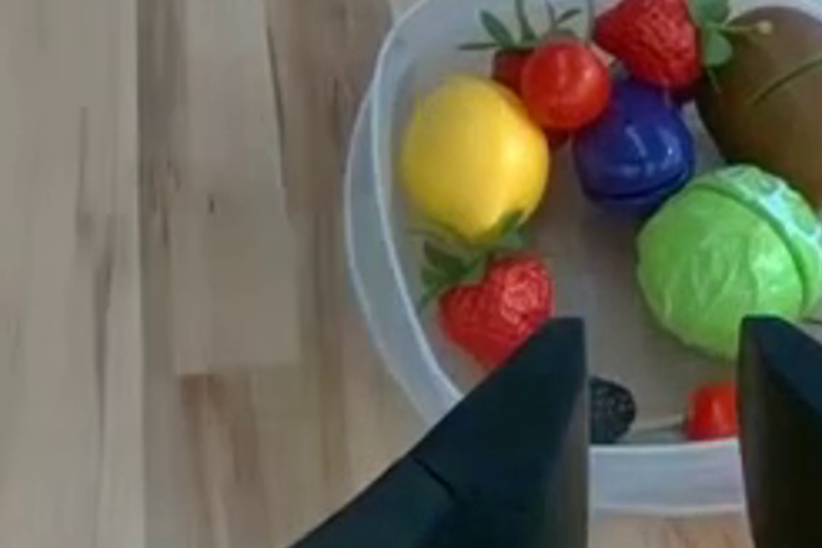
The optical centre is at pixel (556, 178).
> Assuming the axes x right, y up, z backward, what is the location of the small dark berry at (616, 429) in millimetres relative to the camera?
12, -68, -298
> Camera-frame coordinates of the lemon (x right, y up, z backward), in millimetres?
-27, 10, -305
